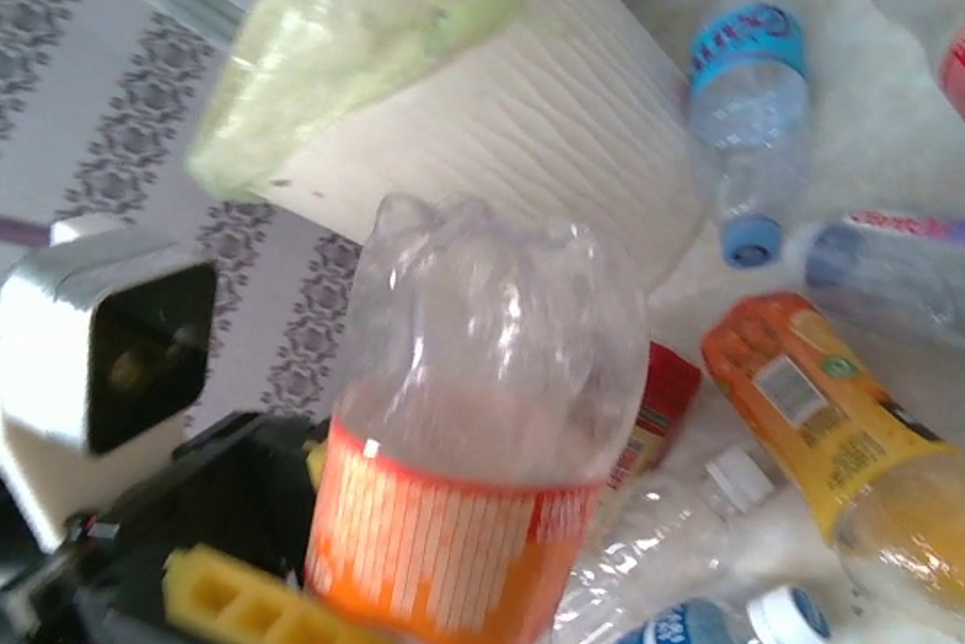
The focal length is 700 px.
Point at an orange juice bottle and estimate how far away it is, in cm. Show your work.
Position in the image: (919, 526)
Edge pixels: (830, 544), (936, 436)
Size in pixels = √((936 − 830)² + (544 − 436)²) = 151 px
Physical size ≈ 5.8 cm
Depth = focal length × physical size / size in pixels = 700 × 5.8 / 151 = 26.9 cm
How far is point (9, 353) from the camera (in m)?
0.147
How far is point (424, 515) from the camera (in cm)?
13.3
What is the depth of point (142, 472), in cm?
19.2
